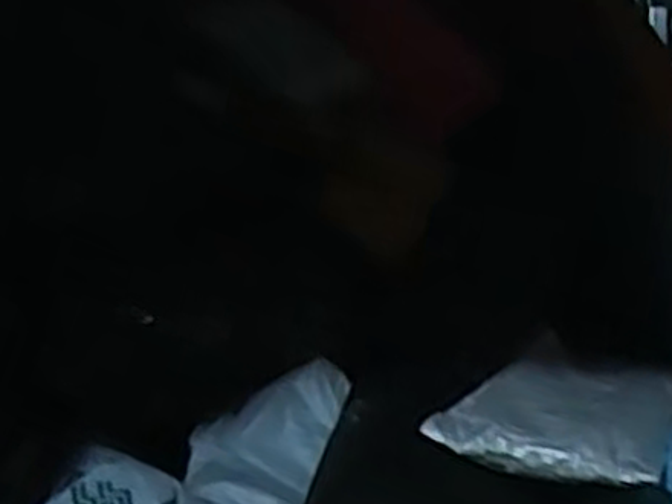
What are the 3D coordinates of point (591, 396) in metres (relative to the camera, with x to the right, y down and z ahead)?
(0.174, 0.098, 0.726)

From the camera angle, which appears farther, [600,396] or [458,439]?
[600,396]

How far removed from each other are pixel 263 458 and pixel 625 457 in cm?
22.9

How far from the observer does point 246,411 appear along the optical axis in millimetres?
730

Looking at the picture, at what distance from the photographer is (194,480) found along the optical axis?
704mm

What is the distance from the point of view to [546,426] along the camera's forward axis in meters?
0.64

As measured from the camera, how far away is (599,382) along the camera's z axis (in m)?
0.75

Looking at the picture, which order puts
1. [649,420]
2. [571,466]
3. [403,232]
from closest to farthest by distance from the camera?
[571,466] → [649,420] → [403,232]

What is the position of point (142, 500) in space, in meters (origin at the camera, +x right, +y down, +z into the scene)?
(-0.119, 0.153, 0.672)

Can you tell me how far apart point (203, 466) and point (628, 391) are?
0.29m

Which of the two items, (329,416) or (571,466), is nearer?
(571,466)

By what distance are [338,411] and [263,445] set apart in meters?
0.05

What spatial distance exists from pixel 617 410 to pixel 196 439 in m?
0.28

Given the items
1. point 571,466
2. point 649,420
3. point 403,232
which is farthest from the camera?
point 403,232

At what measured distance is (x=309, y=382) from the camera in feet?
2.35

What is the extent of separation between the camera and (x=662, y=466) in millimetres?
646

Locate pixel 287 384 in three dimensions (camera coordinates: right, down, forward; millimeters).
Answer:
(-32, 88, 722)

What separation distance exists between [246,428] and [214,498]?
0.167 ft

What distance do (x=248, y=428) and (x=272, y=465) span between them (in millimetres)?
36

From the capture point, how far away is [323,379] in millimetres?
716

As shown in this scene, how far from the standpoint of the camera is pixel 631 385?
2.467ft

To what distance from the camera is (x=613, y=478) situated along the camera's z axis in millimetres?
604
